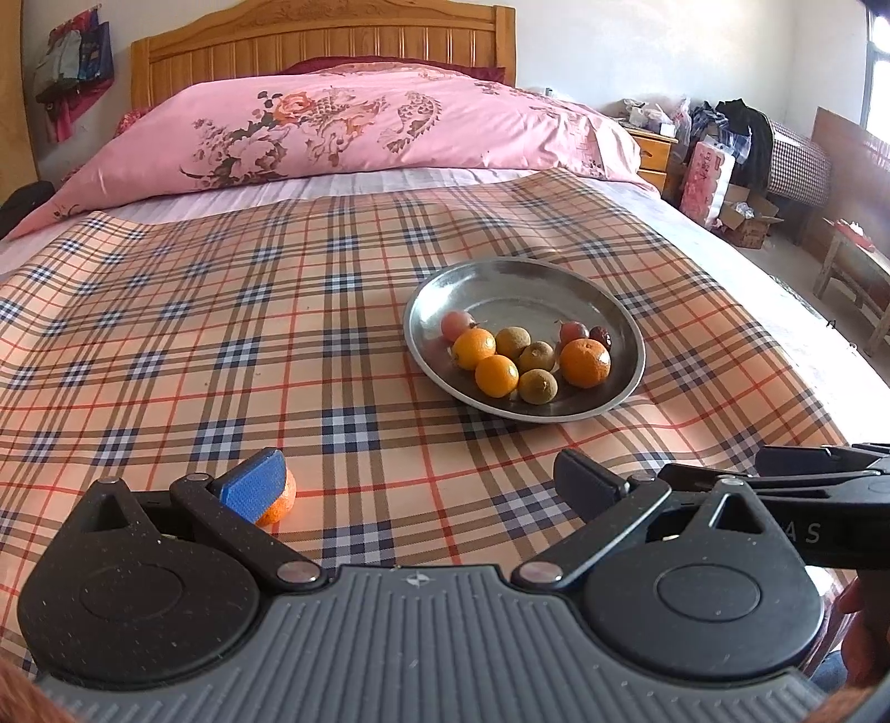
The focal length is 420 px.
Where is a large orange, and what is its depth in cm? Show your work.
Pixel: (585, 362)
Edges: (585, 338), (585, 388)
Apparent span = 388 − 338 = 50 px
Actual span ≈ 4.0 cm
Distance = focal length × actual span / apparent span = 420 × 4.0 / 50 = 33.6 cm
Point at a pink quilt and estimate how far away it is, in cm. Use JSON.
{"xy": [375, 116], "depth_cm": 81.0}
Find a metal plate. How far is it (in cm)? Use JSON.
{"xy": [529, 295], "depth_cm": 41.0}
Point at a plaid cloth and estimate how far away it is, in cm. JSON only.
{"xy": [159, 352], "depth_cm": 34.7}
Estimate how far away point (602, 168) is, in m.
0.948
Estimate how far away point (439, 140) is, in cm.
84.4
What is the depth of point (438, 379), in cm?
29.4
